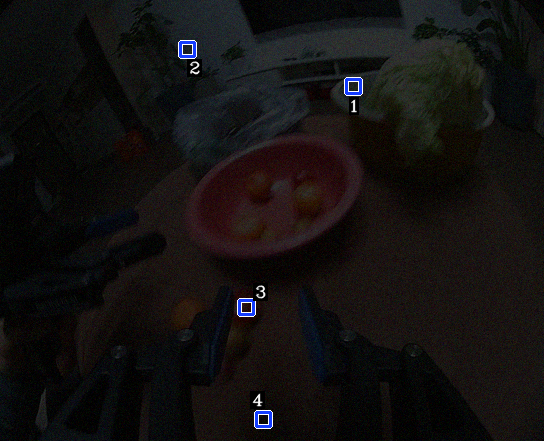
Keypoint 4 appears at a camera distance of 0.129 m.
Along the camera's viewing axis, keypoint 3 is 0.184 m out.
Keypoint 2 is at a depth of 1.796 m.
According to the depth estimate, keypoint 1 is 0.326 m from the camera.
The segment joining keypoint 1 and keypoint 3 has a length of 0.374 m.
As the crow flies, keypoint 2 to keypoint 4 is 2.733 m.
